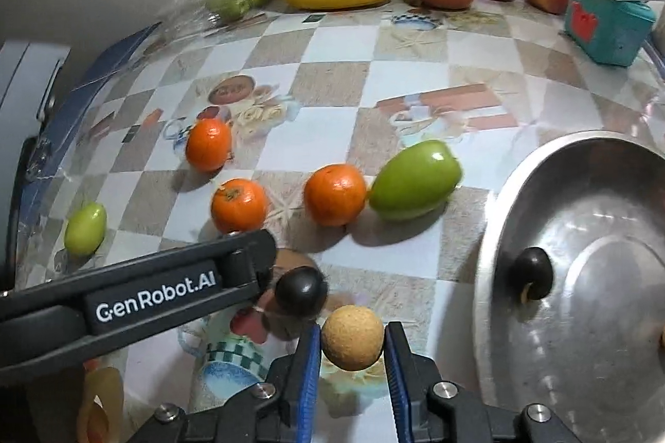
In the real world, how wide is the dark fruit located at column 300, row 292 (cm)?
Approx. 2.8cm
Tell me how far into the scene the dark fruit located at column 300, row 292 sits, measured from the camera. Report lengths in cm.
Approx. 16.0cm
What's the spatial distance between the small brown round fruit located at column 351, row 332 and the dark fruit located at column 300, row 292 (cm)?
Approx. 5.1cm
